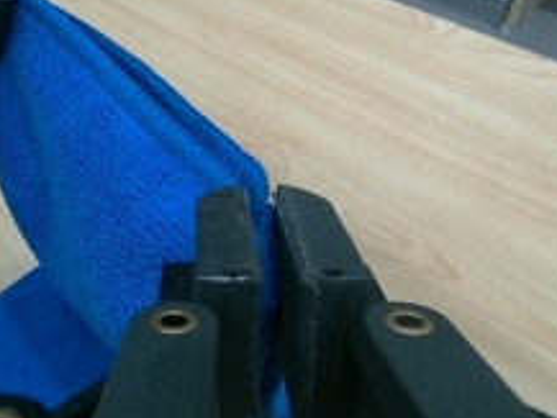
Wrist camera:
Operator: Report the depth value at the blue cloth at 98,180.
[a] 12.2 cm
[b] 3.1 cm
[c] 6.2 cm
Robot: a
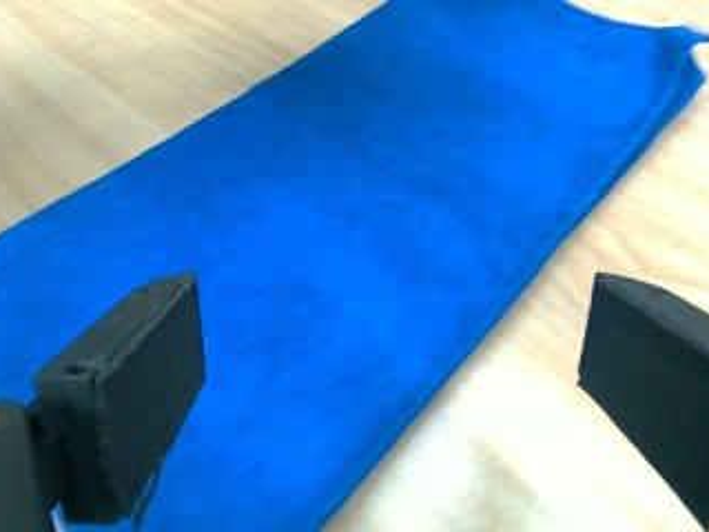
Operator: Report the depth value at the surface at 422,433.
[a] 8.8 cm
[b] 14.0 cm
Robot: b
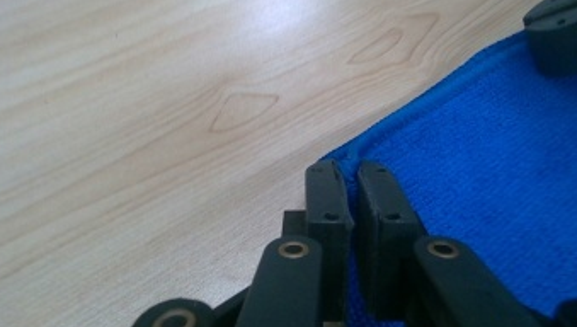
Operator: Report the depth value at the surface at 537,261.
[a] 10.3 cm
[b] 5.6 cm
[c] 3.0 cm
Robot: a
